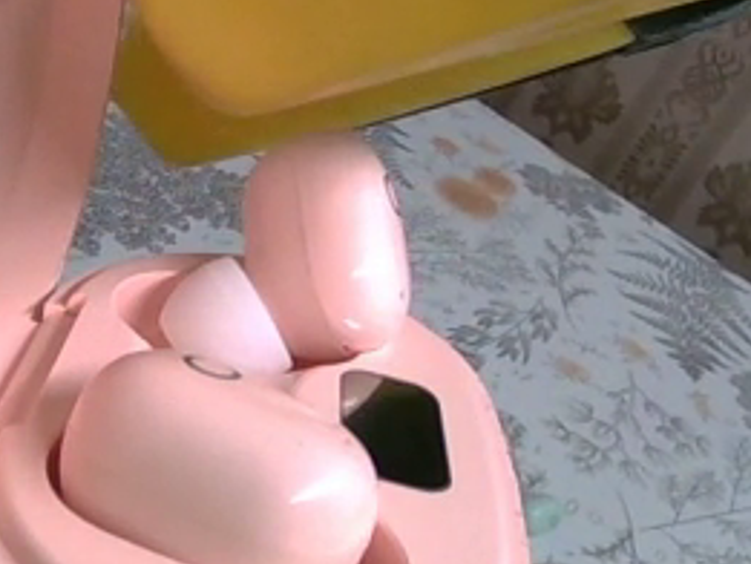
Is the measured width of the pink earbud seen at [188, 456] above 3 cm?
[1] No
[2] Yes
[1]
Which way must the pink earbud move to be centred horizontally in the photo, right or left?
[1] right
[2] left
[1]
